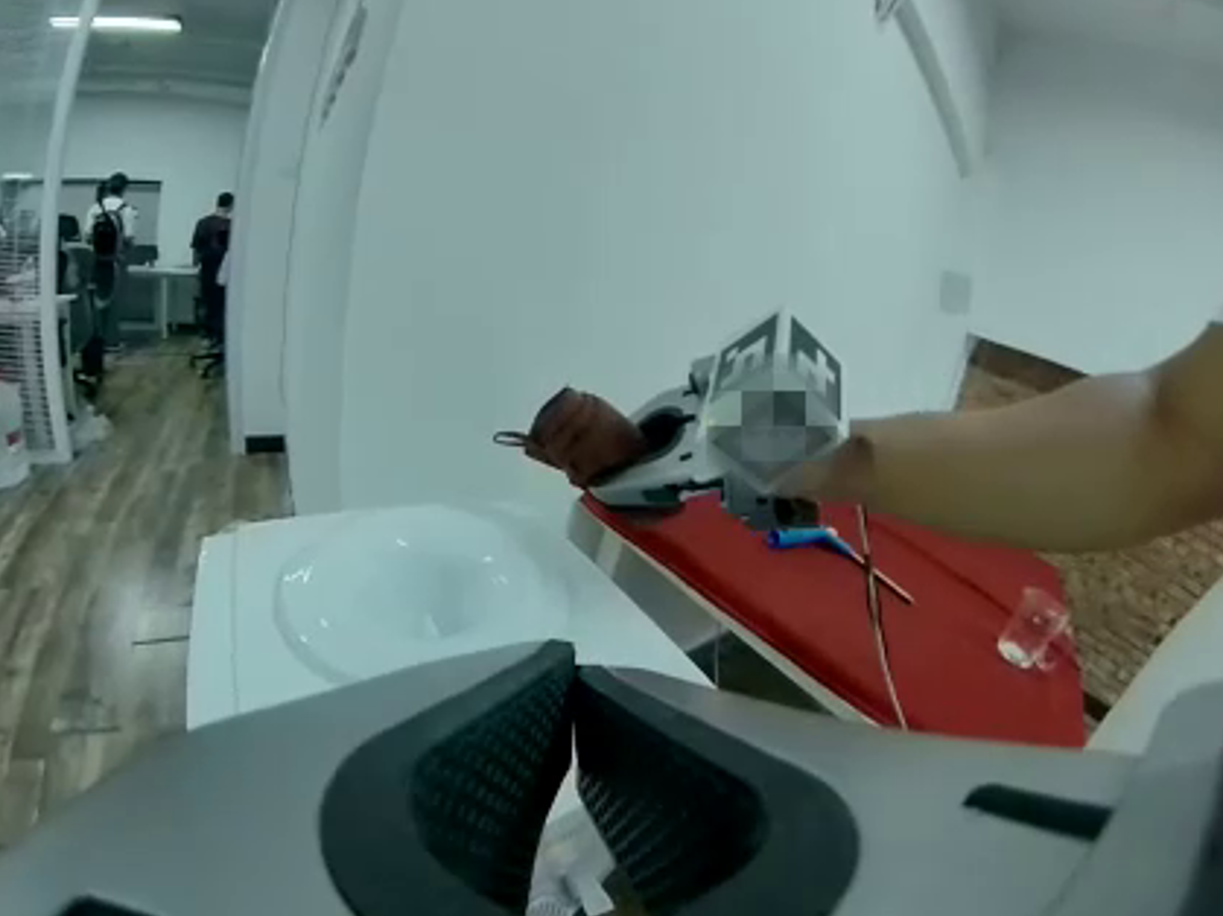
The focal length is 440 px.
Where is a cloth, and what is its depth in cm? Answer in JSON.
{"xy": [570, 430], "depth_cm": 33.1}
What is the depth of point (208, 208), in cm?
336.9
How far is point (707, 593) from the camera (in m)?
0.559
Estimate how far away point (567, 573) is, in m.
0.335
